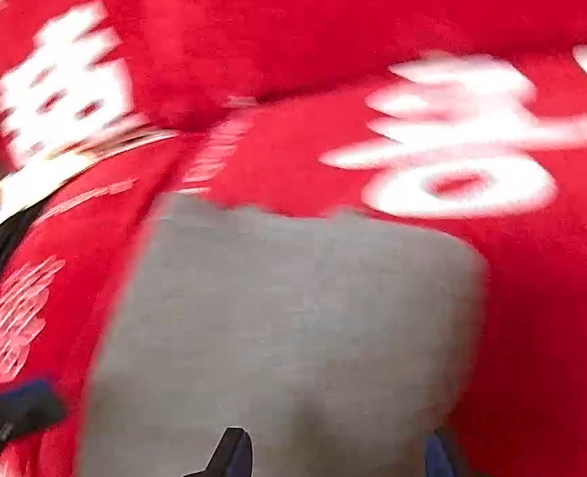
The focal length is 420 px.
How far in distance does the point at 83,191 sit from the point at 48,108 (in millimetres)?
166

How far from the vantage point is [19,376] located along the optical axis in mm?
415

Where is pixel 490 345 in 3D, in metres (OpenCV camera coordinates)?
(0.094, 0.048, 0.179)

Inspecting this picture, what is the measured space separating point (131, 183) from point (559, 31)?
52.8 centimetres

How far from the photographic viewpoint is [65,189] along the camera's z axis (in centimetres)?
66.1

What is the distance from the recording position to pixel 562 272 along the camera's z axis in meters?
0.18

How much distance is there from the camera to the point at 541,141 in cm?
25.6

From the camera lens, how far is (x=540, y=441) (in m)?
0.14

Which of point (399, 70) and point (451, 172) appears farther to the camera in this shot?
point (399, 70)

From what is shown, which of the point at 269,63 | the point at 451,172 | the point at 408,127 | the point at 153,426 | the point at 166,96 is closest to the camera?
the point at 153,426

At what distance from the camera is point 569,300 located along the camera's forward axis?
0.17 m

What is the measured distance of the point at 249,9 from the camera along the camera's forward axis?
1.217 ft

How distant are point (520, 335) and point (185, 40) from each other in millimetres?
437

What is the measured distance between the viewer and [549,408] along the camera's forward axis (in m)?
0.15

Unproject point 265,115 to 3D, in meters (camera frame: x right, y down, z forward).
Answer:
(-0.033, -0.141, 0.466)

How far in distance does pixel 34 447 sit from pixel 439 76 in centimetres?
55.0

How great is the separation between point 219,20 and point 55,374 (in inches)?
15.97

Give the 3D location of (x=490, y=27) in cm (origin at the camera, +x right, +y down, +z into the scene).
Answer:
(15.4, -18.7, 29.5)

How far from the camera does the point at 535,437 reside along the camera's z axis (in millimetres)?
143

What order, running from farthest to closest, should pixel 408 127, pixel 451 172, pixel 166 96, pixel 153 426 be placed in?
pixel 166 96, pixel 408 127, pixel 451 172, pixel 153 426

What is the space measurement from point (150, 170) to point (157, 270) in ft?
1.04

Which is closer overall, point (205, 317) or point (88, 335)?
point (205, 317)

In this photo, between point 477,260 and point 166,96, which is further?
point 166,96
